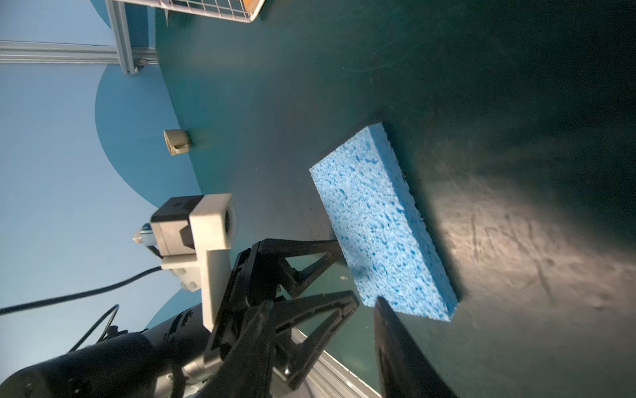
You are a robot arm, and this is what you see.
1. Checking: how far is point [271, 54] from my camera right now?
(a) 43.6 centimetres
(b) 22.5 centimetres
b
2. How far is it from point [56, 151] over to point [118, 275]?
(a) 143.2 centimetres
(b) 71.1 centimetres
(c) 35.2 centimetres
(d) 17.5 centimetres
c
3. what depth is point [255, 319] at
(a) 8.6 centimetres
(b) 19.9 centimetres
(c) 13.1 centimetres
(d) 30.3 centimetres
a
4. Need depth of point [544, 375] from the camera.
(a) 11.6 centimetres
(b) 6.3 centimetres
a
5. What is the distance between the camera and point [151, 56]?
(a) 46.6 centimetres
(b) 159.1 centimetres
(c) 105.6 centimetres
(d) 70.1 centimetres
d
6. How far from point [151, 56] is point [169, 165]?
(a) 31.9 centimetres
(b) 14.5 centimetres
a
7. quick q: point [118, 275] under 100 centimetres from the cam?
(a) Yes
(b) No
a
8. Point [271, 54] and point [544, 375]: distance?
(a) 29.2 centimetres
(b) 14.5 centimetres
a
